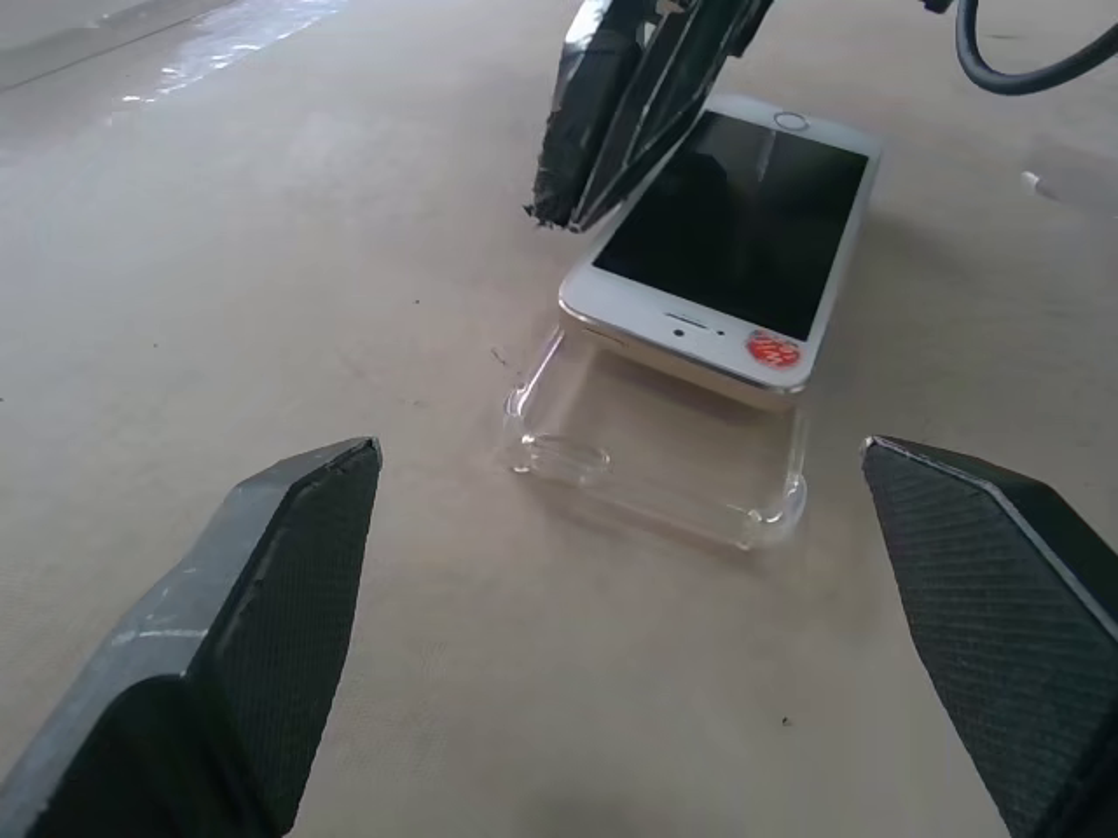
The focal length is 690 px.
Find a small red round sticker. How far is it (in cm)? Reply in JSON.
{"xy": [774, 350], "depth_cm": 14.7}
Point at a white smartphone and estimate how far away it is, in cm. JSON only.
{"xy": [708, 280], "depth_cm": 15.9}
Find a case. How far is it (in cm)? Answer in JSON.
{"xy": [676, 454], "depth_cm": 14.9}
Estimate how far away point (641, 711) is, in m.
0.114
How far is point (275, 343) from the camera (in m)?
0.160
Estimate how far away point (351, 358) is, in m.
0.159
